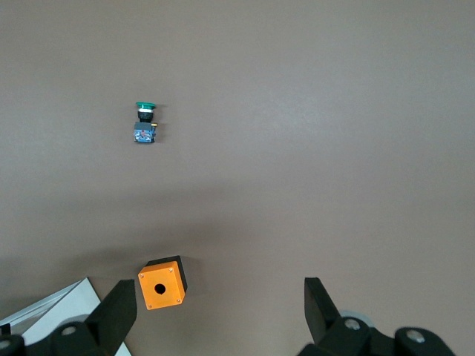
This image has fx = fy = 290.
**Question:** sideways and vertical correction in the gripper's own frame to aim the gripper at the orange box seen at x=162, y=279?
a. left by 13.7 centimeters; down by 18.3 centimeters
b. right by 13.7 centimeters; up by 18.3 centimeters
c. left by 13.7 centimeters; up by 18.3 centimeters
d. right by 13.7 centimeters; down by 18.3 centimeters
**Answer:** a. left by 13.7 centimeters; down by 18.3 centimeters

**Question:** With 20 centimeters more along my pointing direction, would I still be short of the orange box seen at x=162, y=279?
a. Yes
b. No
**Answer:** a. Yes

